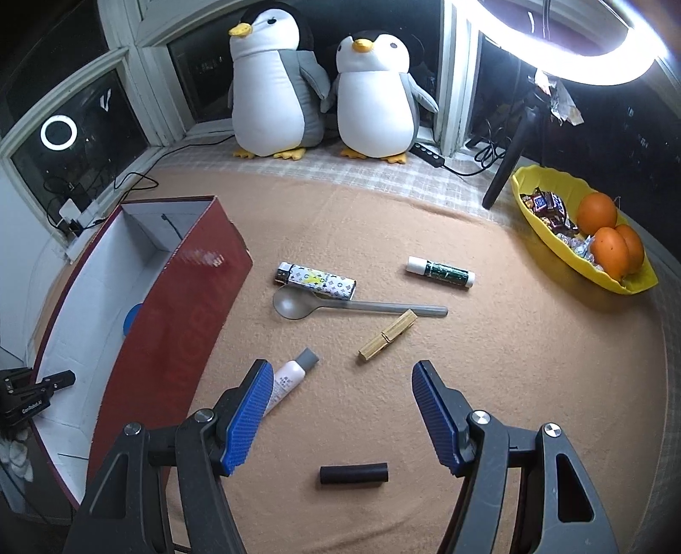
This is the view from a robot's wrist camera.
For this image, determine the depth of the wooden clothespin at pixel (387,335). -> Around 0.222m.
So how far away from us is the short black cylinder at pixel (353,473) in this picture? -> That's 0.165m.
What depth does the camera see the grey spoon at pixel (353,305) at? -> Looks like 0.248m.
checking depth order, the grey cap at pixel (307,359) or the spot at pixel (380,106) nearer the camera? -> The grey cap at pixel (307,359) is nearer the lens.
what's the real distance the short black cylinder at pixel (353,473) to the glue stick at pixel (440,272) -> It's about 0.197m.
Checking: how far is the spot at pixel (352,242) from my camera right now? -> Around 0.291m.
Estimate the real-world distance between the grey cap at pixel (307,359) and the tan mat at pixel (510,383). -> Around 0.189m, point to point.
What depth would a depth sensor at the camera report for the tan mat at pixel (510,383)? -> 0.198m or so.
